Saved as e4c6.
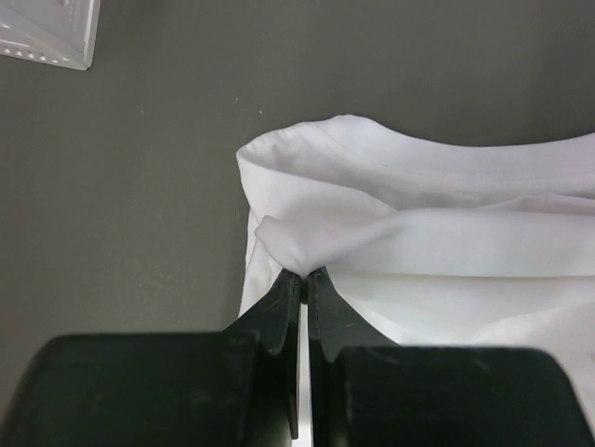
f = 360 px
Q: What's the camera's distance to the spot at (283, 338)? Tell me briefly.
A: 7.3cm or so.
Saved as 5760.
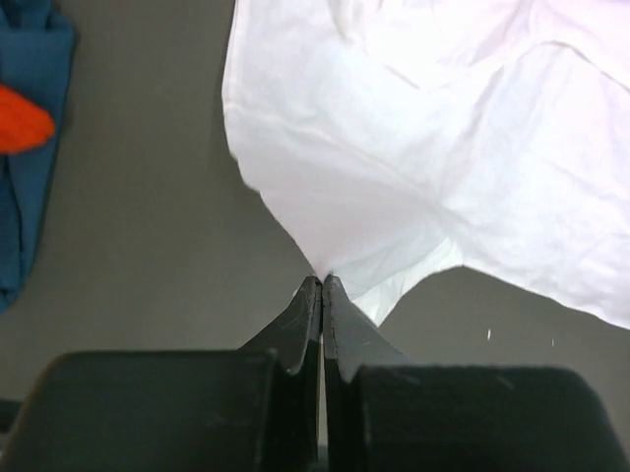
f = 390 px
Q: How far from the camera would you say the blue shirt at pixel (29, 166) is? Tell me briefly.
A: That's 24.0cm.
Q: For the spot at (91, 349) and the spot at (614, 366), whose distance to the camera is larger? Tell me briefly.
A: Farther: the spot at (614, 366)
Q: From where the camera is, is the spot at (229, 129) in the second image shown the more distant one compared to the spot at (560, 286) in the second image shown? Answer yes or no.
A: no
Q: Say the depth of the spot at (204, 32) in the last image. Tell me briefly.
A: Looks like 26.2cm.
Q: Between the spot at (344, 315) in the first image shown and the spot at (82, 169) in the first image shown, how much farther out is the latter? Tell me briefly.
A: About 11.1cm.
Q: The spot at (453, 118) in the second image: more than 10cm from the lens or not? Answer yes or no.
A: yes
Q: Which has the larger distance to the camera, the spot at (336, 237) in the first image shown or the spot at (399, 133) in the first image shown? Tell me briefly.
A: The spot at (399, 133) in the first image shown, it's more distant.
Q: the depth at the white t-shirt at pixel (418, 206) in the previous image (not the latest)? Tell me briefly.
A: Close to 19.0cm.
